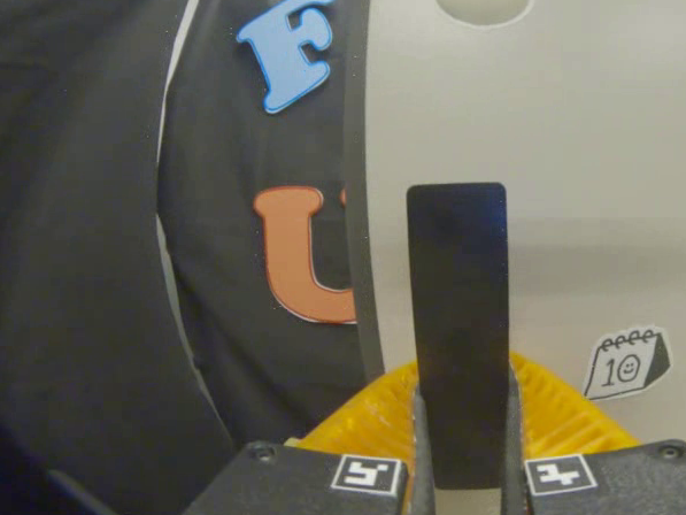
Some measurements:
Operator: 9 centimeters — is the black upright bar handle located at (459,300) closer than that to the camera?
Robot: no
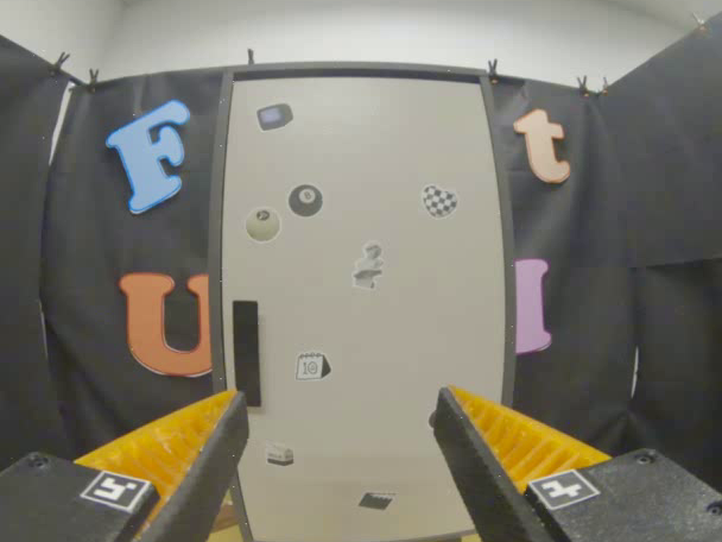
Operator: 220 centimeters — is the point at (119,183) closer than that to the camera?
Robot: yes
